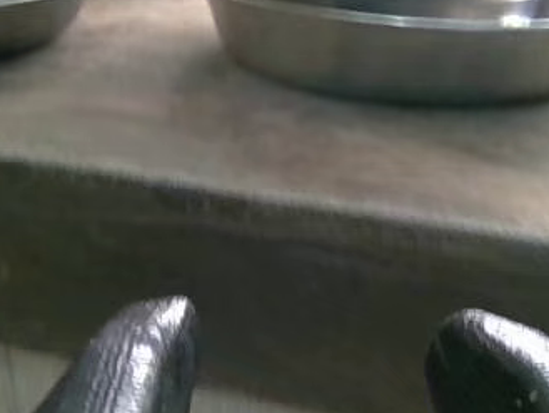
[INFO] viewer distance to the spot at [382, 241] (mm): 181
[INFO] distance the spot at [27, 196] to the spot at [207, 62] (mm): 118
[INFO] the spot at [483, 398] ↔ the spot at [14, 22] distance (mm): 249
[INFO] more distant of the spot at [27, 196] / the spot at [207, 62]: spot at [207, 62]
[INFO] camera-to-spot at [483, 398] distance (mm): 80
